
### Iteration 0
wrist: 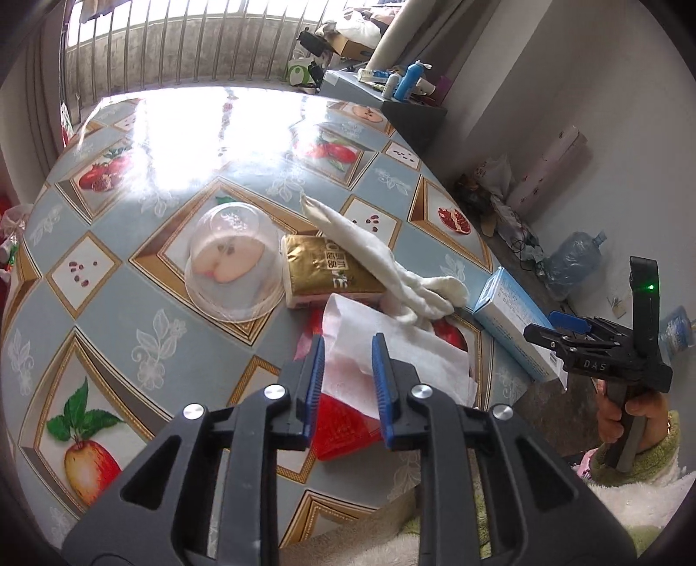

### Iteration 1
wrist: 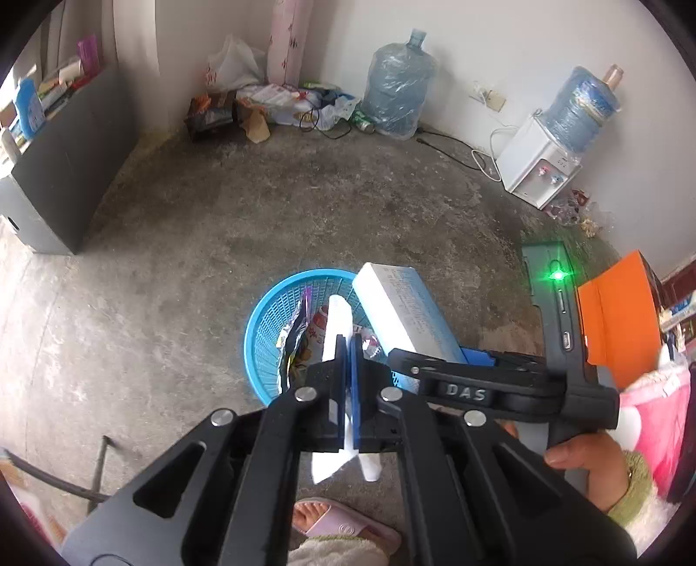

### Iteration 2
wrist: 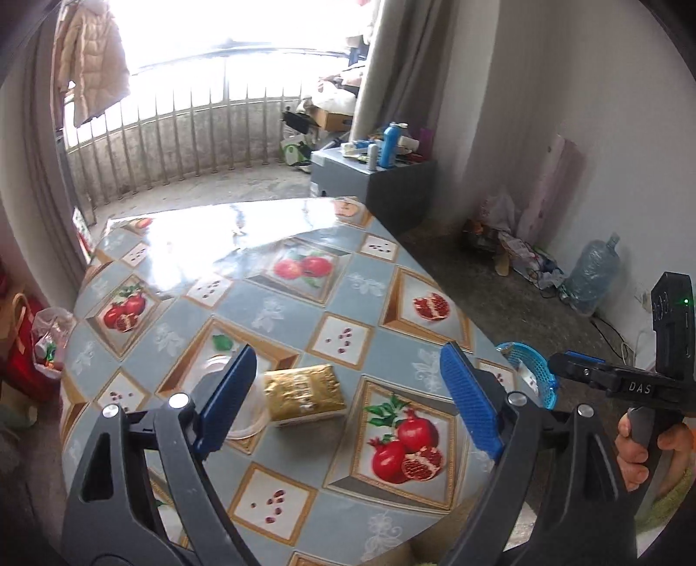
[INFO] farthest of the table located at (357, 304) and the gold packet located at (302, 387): the table
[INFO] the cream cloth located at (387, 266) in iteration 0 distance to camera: 19.6 centimeters
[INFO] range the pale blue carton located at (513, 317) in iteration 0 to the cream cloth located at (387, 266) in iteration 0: 15.3 centimeters
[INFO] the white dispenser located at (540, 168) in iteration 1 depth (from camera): 89.4 centimeters
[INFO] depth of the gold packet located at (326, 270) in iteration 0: 19.4 centimeters
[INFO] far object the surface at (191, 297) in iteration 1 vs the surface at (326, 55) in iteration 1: the surface at (326, 55) in iteration 1
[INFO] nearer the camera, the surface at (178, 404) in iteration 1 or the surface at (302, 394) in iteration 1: the surface at (302, 394) in iteration 1
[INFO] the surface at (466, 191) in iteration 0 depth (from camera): 125.3 centimeters
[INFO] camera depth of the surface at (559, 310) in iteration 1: 10.4 centimeters
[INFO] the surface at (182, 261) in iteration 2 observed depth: 39.6 centimeters
